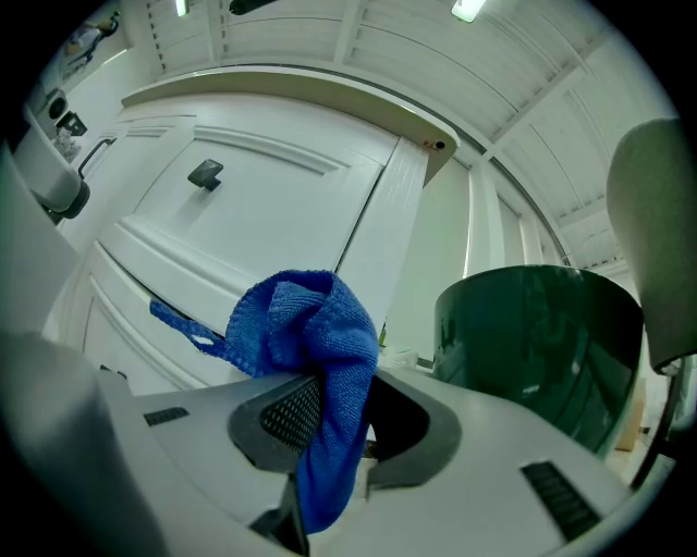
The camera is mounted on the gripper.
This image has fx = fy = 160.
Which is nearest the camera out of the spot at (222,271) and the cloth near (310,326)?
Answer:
The cloth near (310,326)
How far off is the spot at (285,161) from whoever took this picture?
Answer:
14.6cm
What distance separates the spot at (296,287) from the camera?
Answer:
8.9cm
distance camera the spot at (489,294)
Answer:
30.4cm
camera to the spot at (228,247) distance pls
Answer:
11.9cm
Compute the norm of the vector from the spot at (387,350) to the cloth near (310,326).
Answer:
71.0cm
